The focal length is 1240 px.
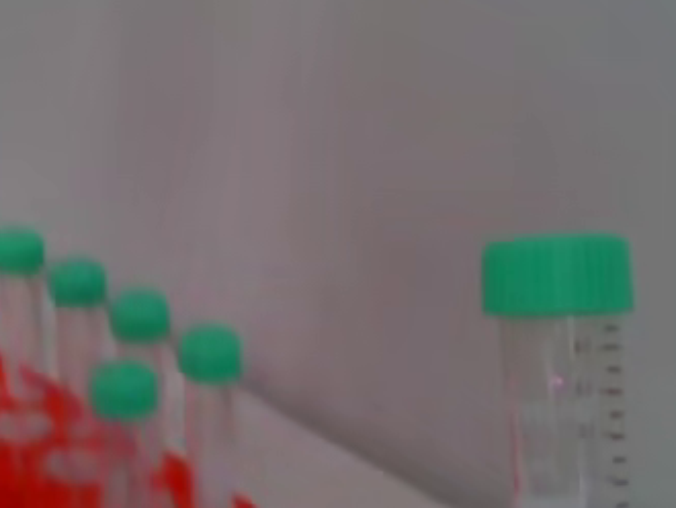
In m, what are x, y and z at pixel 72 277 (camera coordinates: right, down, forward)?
(-0.107, 0.010, 0.496)

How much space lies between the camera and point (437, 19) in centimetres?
51.4

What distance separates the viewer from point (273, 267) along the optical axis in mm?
631

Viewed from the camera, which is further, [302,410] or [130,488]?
[302,410]

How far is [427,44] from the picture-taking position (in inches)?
20.52

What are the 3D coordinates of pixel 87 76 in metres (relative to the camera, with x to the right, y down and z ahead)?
(-0.142, -0.101, 0.694)

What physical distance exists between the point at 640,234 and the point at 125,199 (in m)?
0.32

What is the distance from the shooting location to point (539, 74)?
1.602 feet

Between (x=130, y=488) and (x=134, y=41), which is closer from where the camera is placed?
(x=130, y=488)

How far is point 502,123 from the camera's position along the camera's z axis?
50.7 centimetres

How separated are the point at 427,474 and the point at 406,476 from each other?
1.3 cm

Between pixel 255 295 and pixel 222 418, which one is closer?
pixel 222 418

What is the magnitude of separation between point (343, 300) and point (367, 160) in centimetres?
7.6

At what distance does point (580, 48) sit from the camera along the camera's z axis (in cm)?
47.2

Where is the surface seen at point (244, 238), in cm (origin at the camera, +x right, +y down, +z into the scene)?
(-4.8, -0.8, 63.9)

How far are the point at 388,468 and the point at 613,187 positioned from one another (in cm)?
20.1

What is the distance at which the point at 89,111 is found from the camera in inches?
27.63

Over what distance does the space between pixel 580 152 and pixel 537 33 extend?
49 mm

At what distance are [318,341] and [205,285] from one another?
0.08m

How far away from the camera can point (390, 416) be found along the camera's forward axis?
0.60 metres

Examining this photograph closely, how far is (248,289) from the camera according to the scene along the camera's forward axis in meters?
0.65
